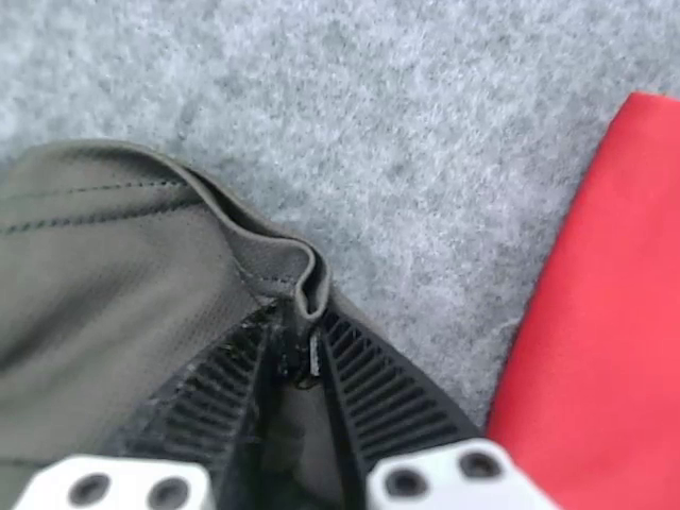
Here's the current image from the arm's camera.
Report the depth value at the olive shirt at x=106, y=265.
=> about 0.116m
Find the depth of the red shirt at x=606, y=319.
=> about 0.118m
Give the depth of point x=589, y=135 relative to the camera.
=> about 0.132m
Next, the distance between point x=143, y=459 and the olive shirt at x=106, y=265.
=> about 0.054m
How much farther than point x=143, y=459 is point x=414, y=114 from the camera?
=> about 0.047m
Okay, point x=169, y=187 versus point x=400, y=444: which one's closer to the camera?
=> point x=400, y=444
